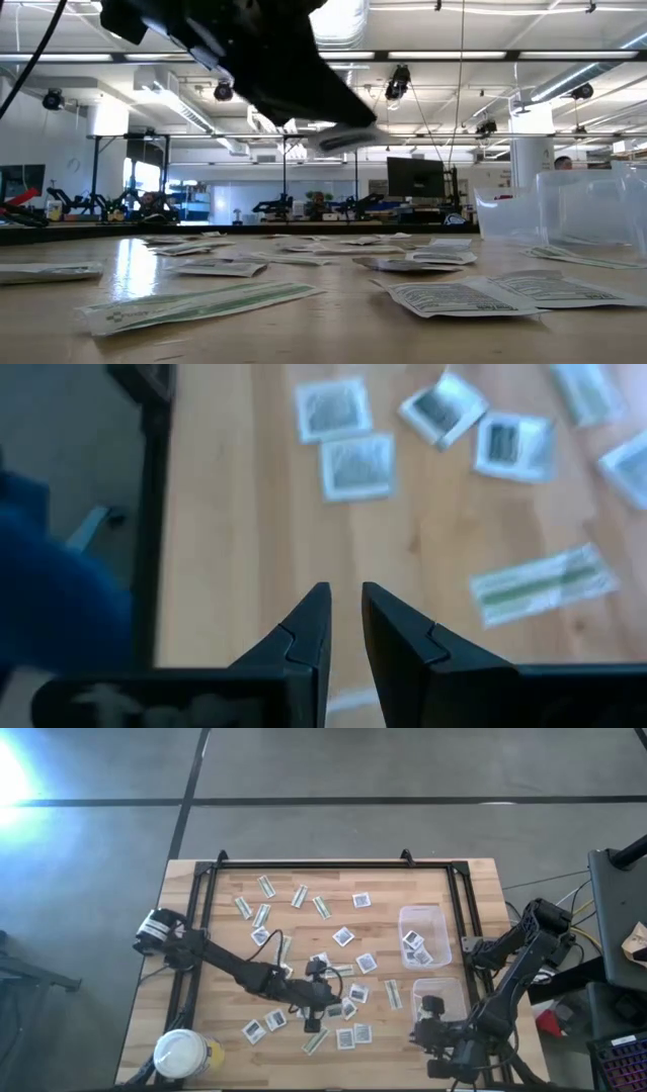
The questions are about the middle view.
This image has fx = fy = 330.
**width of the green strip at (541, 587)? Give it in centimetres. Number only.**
3.3

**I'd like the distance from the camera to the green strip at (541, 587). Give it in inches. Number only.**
8.8

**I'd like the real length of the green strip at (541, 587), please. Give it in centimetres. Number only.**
9.4

